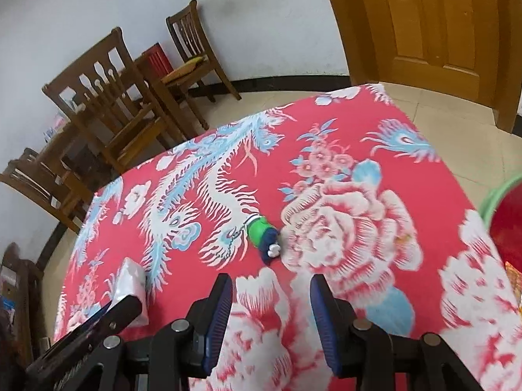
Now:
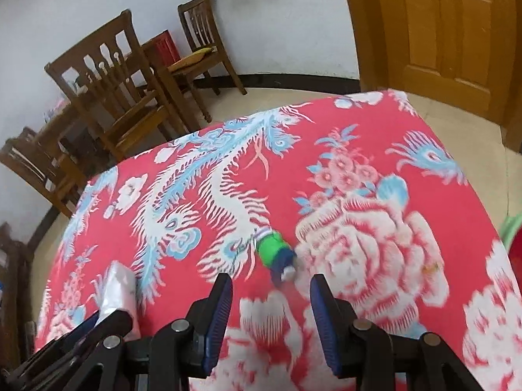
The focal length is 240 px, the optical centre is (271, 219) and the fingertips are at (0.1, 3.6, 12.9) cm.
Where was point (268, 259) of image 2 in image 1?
[256, 241]
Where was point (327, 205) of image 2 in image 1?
[307, 191]
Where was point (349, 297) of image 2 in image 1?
[329, 267]
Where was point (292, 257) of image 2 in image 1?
[275, 235]
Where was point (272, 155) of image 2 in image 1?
[260, 153]
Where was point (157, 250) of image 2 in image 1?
[163, 245]
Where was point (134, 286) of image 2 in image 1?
[144, 278]
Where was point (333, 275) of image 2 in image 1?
[315, 250]
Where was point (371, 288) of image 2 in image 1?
[348, 259]
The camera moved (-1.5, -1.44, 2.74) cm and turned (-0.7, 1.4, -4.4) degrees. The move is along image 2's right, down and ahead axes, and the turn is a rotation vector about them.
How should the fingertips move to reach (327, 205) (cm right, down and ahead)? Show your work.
Same point in image 1: (307, 191)
Lens distortion: small
With the camera's turn undone = (307, 191) rotated by (0.7, -1.4, 4.4) degrees = (303, 191)
Parallax in x = 303 − 327 = -24 px
Pixels from centre = 303 − 271 = 32 px
Depth = (focal length × move right − pixels from centre × move ahead) ÷ parallax = (240 × (-1.5) − 32 × 2.74) ÷ (-24) = (-360 − 87.68) ÷ (-24) = -447.68 ÷ (-24) = 18.7 cm
Right of the camera = (x − centre x) × depth ÷ focal length = (327 − 271) × 18.7 ÷ 240 = 4.4 cm
Down from the camera = (y − centre y) × depth ÷ focal length = (205 − 219) × 18.7 ÷ 240 = -1.1 cm
From the fingertips = (right, down, depth) − fingertips = (4.4, -1.1, 18.7) − (0.1, 3.6, 12.9) = (4.3, -4.7, 5.8) cm
Between the fingers? no
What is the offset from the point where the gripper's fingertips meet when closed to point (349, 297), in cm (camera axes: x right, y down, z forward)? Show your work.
Same point in image 1: (329, 267)
Lens distortion: too large to triangulate
Estimated depth ≈ 14.4 cm
Right of the camera ≈ 5.0 cm
Down from the camera ≈ 5.0 cm
From the fingertips = (right, down, depth) − fingertips = (5.0, 5.0, 14.4) − (0.1, 3.6, 12.9) = (4.9, 1.4, 1.5) cm
Between the fingers? maybe
